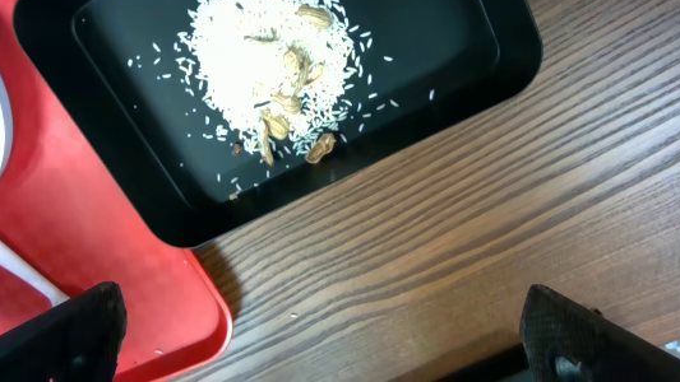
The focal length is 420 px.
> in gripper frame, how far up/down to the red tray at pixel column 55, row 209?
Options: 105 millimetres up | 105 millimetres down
105 millimetres down
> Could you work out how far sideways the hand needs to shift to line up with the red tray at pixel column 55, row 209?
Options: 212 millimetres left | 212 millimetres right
212 millimetres left
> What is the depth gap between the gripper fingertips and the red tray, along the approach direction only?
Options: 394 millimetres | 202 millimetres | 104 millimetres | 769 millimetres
202 millimetres
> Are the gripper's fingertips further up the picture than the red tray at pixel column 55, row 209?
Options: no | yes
no
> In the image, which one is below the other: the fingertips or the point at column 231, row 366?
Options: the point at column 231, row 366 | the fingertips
the point at column 231, row 366
